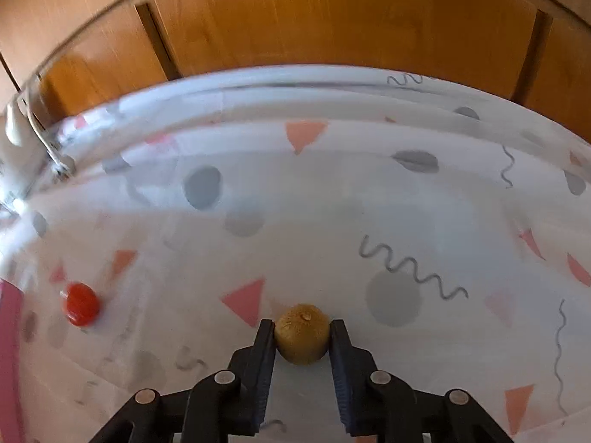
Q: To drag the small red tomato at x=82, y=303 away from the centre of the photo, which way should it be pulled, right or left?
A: left
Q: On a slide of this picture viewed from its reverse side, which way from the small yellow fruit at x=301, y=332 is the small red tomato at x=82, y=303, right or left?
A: right
